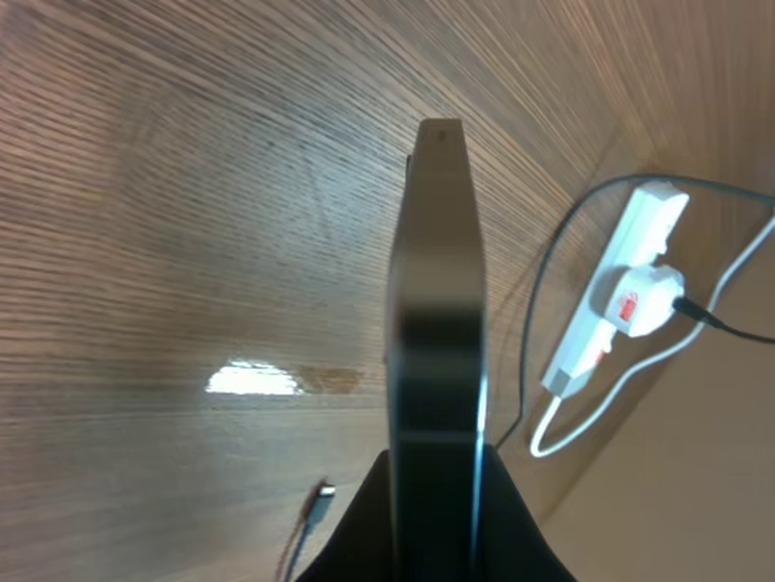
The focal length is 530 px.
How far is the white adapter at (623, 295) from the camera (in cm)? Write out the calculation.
Real span ≈ 6.7 cm
Edge pixels: (591, 279), (669, 318)
Span in pixels = sqrt((669 - 591)^2 + (318 - 279)^2) = 87 px
Distance = focal length * real span / span in pixels = 530 * 6.7 / 87 = 40.8 cm
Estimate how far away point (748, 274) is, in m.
0.873
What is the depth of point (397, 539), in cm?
6.3
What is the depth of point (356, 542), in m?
0.061
